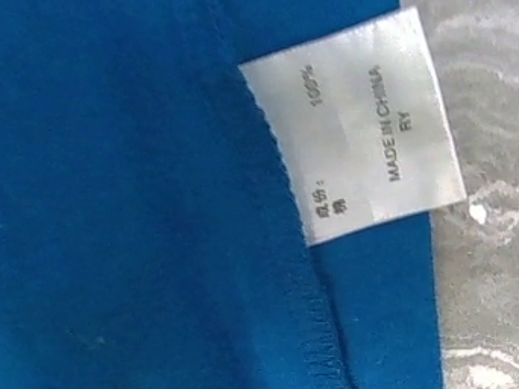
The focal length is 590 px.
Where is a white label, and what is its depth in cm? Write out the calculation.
Location: (352, 126)
Opposite edges: (327, 37), (384, 221)
Size in the image = sqrt((384 - 327)^2 + (221 - 37)^2) = 193 px
Physical size ≈ 3.2 cm
Distance from the camera = focal length * physical size / size in the image = 590 * 3.2 / 193 = 9.8 cm
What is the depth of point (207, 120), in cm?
9.5
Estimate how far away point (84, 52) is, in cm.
9.0
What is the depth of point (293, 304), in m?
0.107
